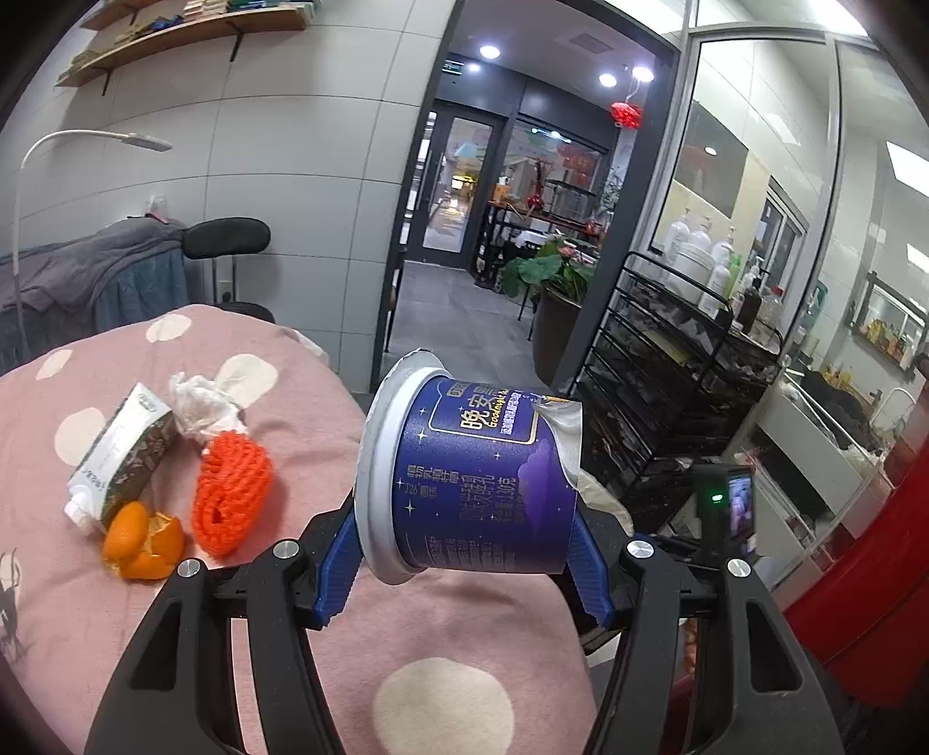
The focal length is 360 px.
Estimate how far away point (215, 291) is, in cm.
98.8
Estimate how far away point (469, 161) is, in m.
3.620
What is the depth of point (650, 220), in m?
1.277
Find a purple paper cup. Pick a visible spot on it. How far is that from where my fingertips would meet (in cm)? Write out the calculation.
Where the fingertips would meet: at (465, 482), depth: about 13.1 cm
Purple paper cup: at (465, 478), depth: about 9.0 cm
Ahead = object depth - fingertip depth = 9.0 - 13.1 = -4.1 cm
Right of the fingertips: about 0.0 cm
Down from the fingertips: about -1.2 cm
Total distance = sqrt(ahead^2 + right^2 + down^2) = sqrt((-4.1)^2 + 0.0^2 + (-1.2)^2) = 4.3 cm
